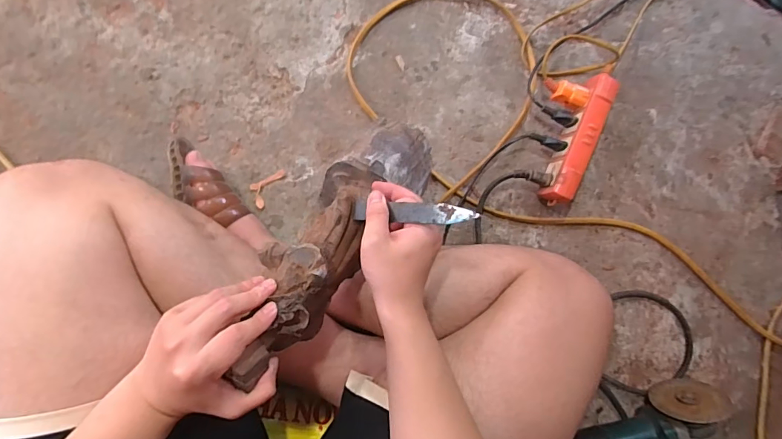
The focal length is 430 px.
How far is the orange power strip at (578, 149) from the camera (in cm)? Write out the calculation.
Edges: (567, 80), (559, 204)
Physical size across the line of sight ≈ 18.7 cm
Size in the image = √((567 - 559)² + (204 - 80)²) = 124 px
Distance = focal length × physical size / size in the image = 430 × 18.7 / 124 = 64.8 cm
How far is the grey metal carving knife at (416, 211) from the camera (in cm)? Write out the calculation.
Edges: (352, 211), (480, 216)
Physical size across the line of sight ≈ 12.2 cm
Size in the image = √((480 - 352)² + (216 - 211)²) = 128 px
Distance = focal length × physical size / size in the image = 430 × 12.2 / 128 = 41.0 cm
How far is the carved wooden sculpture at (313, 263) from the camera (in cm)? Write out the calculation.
Edges: (370, 170), (232, 384)
Physical size across the line of sight ≈ 25.8 cm
Size in the image = √((370 - 232)² + (384 - 170)²) = 255 px
Distance = focal length × physical size / size in the image = 430 × 25.8 / 255 = 43.5 cm
